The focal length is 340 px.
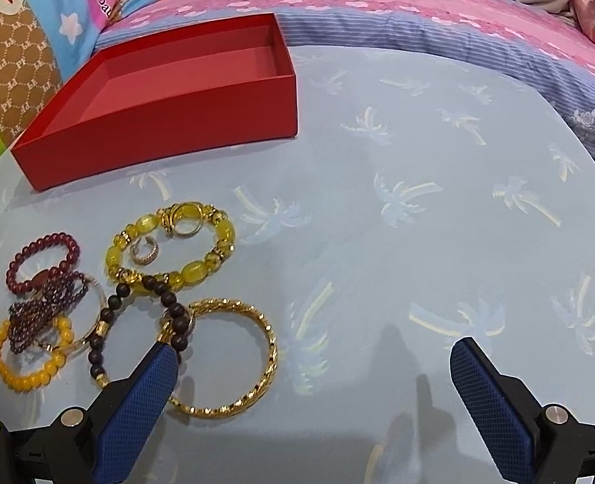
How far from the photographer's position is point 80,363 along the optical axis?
144 mm

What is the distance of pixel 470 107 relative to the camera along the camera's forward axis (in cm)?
27.9

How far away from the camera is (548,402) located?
117mm

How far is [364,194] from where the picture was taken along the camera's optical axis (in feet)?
0.676

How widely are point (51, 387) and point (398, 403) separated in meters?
0.176

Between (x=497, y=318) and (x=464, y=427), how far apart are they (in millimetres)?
60

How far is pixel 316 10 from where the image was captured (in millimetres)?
413

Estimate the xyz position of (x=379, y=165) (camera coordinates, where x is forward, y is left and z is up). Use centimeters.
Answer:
(22.4, -5.6, 5.3)

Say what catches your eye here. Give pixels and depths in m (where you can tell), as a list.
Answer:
- small ring [144, 251]
- gold bangle [226, 359]
- amber bead bracelet [23, 354]
- yellow stone bracelet [173, 247]
- empty red box [171, 102]: 0.206 m
- round light-blue table [423, 222]: 0.190 m

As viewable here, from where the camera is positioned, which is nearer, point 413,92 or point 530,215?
point 530,215

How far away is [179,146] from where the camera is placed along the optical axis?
0.773 ft

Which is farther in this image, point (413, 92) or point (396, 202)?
point (413, 92)

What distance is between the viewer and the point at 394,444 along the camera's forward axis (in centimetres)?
11.7

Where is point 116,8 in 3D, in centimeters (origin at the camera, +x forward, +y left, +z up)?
(48.9, 36.7, 46.7)

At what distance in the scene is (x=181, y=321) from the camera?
143 millimetres

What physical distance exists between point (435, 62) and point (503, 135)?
0.546 feet

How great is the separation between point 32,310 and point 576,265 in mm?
328

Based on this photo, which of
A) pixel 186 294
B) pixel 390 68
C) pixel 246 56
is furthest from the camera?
pixel 246 56
